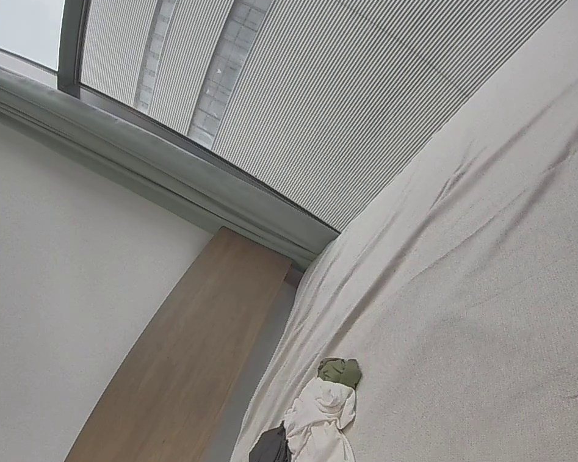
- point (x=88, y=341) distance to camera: 1011 mm.
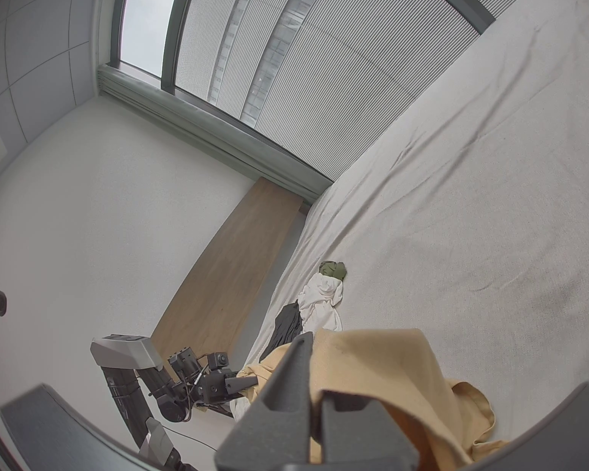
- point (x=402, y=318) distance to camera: 288 mm.
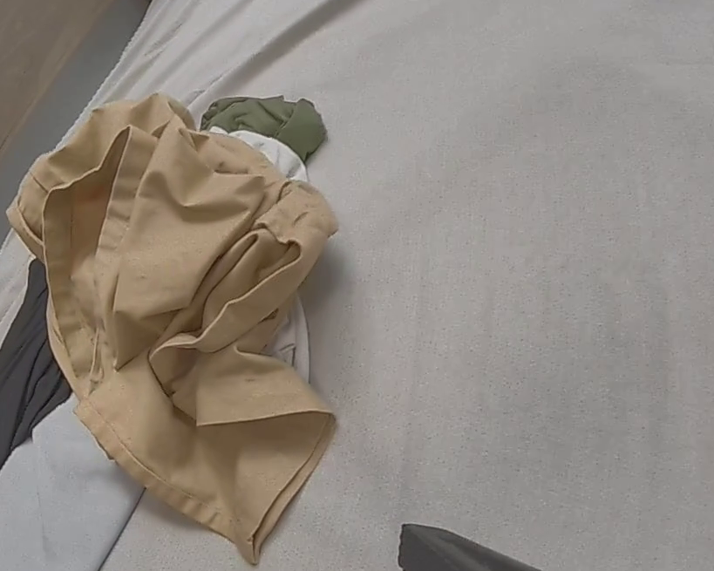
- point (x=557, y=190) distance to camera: 253 mm.
